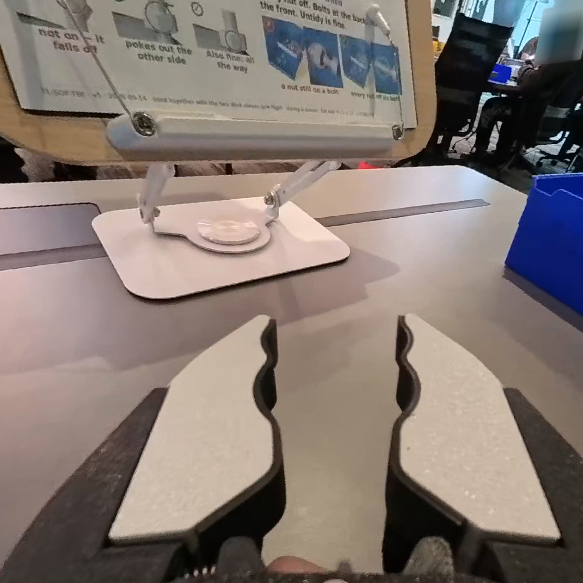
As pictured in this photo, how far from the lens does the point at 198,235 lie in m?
0.400

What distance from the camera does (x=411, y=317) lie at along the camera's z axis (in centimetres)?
11.7

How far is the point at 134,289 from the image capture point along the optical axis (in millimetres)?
323

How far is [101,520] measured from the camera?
6.3 cm

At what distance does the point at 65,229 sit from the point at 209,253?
0.450ft

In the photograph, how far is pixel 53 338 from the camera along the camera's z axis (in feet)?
0.906

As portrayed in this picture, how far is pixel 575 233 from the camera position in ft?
1.136

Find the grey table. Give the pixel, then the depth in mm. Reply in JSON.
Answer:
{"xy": [41, 358], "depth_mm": 260}

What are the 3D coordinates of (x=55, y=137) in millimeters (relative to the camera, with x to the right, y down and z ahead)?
(-119, -76, 228)

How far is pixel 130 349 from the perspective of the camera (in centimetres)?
27.2

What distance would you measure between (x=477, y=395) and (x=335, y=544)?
13.4 cm

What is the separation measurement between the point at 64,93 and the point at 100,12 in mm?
48

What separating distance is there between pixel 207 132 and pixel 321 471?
0.677ft

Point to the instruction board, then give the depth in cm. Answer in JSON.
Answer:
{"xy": [185, 12], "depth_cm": 25.5}

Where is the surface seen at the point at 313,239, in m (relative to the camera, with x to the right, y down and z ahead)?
(0.030, -0.052, 0.429)

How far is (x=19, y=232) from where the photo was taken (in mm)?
388
